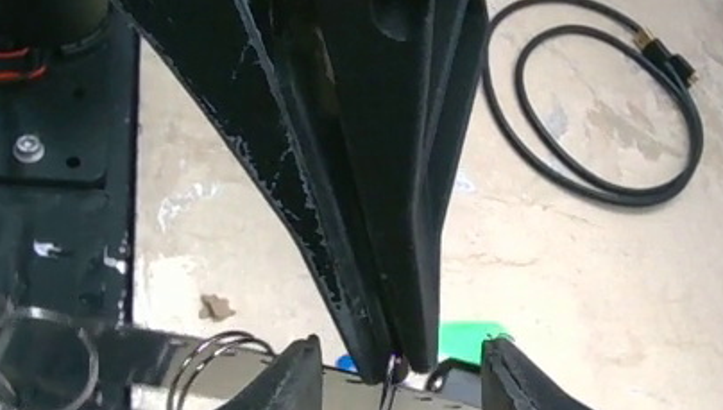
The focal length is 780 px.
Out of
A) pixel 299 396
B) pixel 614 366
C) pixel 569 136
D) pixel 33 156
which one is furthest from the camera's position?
pixel 569 136

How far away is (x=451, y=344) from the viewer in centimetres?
39.3

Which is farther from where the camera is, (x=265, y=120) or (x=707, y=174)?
(x=707, y=174)

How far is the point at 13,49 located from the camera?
1.284 ft

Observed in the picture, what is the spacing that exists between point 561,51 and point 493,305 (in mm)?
213

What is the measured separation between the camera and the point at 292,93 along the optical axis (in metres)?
0.120

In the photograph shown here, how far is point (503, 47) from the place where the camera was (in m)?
0.520

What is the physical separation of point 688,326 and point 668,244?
0.055 m

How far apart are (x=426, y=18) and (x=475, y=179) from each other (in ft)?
1.157

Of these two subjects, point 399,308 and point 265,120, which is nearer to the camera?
point 265,120

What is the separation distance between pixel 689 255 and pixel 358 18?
430 mm

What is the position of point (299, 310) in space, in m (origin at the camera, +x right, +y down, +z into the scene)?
(-0.029, 0.051, 0.383)

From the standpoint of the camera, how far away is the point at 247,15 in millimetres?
110

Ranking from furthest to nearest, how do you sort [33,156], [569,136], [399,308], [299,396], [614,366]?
[569,136]
[614,366]
[33,156]
[399,308]
[299,396]

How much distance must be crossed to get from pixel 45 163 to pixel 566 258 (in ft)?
0.924

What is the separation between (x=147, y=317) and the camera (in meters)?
0.359

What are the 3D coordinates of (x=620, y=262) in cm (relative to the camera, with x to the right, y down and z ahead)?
(15.6, 3.4, 45.8)

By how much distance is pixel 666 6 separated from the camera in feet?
1.983

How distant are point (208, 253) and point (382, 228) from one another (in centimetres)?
26.4

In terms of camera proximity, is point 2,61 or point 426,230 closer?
point 426,230

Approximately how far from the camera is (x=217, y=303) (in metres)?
0.372

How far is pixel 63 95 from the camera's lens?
393 mm

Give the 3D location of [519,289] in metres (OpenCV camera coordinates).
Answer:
(0.088, 0.047, 0.427)
